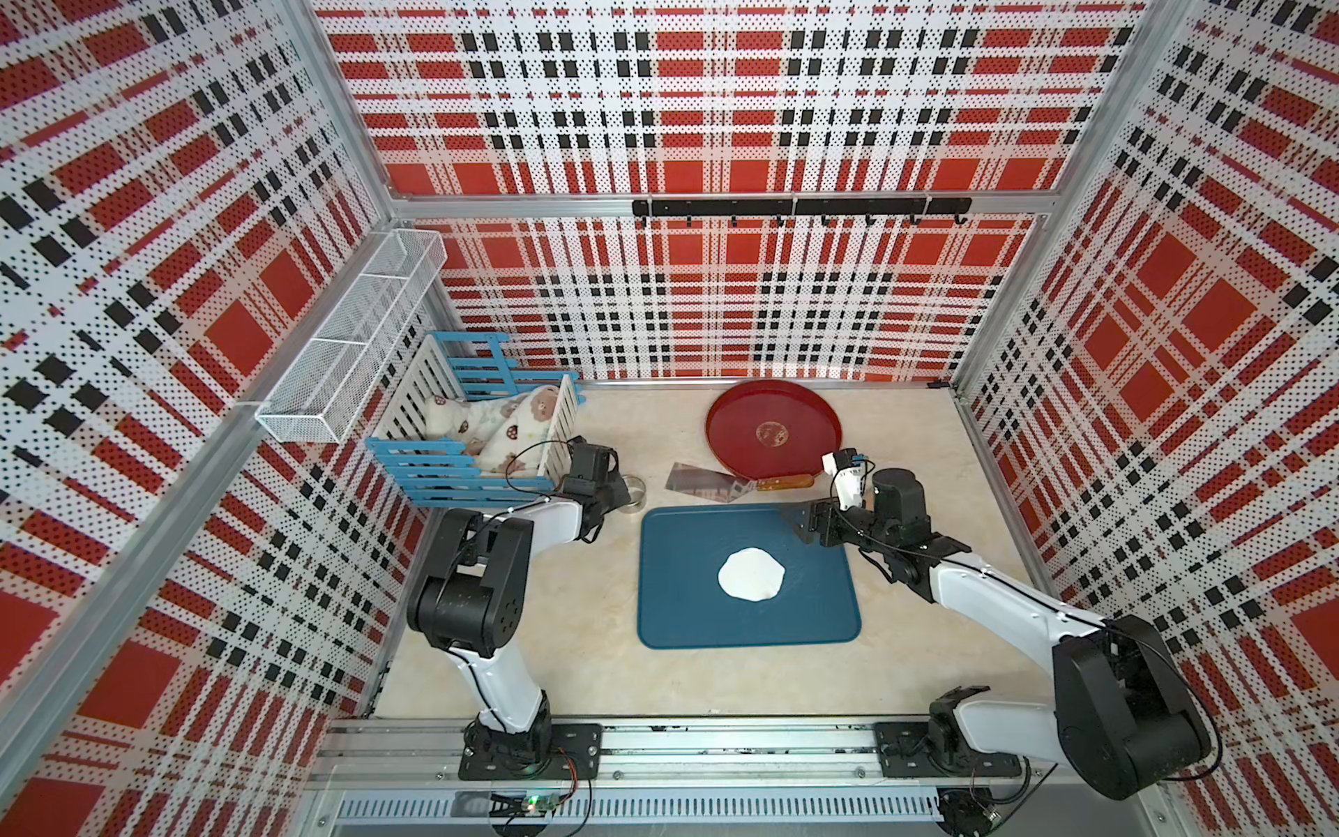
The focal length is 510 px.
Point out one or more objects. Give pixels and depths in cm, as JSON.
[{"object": "knife with wooden handle", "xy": [727, 487], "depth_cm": 105.3}, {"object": "black hook rail", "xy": [912, 208], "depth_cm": 90.5}]
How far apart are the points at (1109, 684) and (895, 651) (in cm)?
45.8
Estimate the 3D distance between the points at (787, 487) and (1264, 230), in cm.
69.6
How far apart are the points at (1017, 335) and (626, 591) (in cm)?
94.6
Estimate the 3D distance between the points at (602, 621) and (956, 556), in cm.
57.2
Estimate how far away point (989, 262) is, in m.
1.027
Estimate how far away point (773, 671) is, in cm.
82.5
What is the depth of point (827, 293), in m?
1.108
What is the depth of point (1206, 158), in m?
0.672
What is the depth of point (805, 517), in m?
0.774
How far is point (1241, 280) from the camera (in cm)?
63.0
